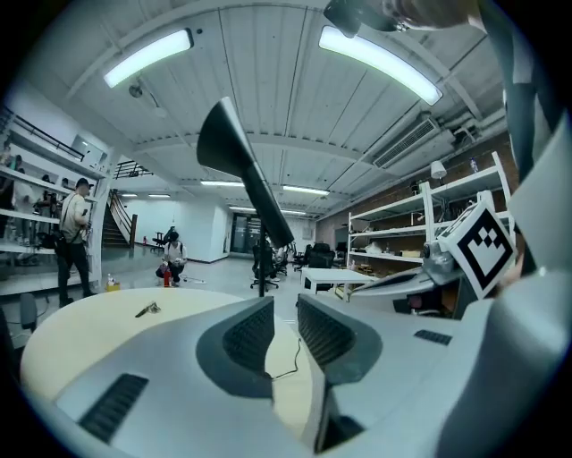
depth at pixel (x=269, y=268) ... 3.01 meters
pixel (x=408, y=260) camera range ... 1.53 meters
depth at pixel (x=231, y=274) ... 3.89 meters
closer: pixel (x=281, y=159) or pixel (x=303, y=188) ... pixel (x=281, y=159)
